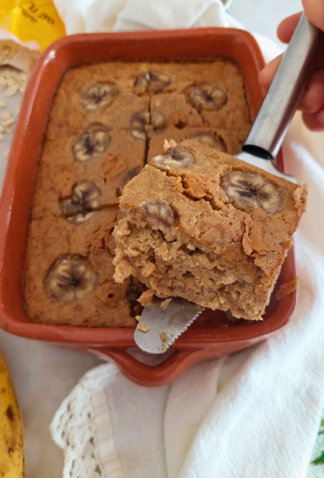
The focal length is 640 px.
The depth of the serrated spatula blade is 0.31 m.
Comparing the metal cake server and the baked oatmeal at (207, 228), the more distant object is the metal cake server.
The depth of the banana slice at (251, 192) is 0.30 m.
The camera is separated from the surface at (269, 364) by 0.33 m.
